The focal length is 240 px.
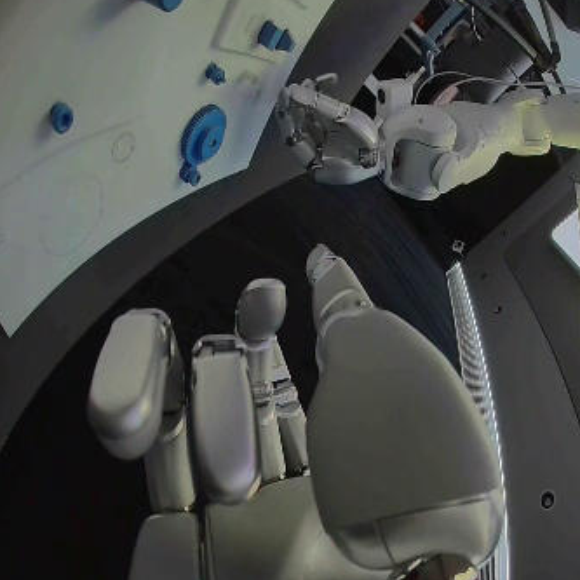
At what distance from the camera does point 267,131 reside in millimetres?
408

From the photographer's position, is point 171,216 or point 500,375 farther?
point 500,375

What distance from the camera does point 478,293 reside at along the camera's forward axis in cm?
234.2

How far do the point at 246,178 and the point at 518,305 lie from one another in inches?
113.50

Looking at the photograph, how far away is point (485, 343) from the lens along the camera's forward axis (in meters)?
1.926

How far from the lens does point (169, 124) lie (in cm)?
20.7

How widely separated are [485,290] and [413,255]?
115.7 centimetres

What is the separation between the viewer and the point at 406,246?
85.01 inches

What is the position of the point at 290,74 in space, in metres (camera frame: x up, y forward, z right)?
(0.276, 0.325, -0.009)

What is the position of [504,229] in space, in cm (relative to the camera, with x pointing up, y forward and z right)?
(84.9, 245.2, 299.9)

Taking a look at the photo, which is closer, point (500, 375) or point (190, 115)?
point (190, 115)

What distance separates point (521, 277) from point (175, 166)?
3.252m

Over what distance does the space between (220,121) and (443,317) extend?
256.8cm

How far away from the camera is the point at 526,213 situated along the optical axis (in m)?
2.218

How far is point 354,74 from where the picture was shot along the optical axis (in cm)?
52.5

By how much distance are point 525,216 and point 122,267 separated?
4086 mm

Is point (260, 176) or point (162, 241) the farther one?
point (260, 176)

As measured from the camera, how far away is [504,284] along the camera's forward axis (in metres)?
2.069

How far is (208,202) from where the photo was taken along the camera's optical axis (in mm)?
399

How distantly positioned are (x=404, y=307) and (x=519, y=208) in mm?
2856

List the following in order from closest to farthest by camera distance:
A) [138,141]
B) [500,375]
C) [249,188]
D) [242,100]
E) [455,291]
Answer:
[138,141], [242,100], [249,188], [500,375], [455,291]

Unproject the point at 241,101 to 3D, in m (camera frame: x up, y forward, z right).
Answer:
(0.199, 0.279, -0.069)

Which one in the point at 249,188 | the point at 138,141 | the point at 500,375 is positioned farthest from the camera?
the point at 500,375
